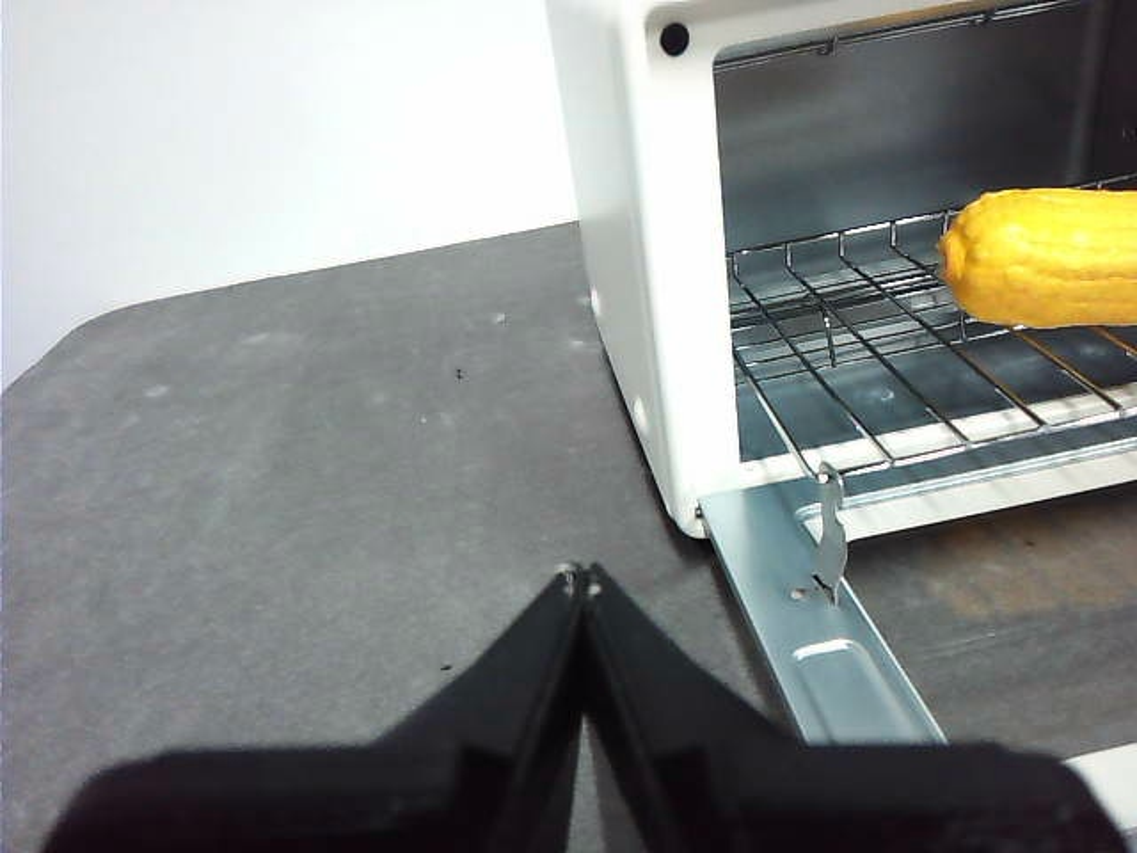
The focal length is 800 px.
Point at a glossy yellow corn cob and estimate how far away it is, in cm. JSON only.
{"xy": [1033, 256], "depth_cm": 25.4}
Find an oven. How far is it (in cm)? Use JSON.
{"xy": [779, 155], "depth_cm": 43.6}
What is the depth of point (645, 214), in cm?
23.4
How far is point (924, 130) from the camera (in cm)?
43.5
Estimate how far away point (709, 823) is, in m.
0.052
